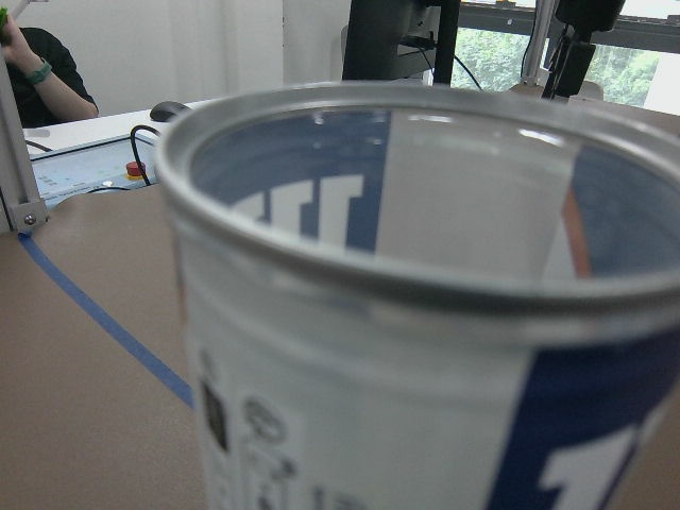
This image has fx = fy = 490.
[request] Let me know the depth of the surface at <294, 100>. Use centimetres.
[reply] About 17.4 centimetres
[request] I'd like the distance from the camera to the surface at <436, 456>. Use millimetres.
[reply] About 87 millimetres
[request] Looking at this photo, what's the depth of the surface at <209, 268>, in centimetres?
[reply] About 8.4 centimetres
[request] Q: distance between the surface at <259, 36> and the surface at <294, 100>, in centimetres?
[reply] About 231.3 centimetres
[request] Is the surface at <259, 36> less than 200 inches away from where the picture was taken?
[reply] Yes
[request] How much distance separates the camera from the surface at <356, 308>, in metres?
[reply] About 0.075 metres
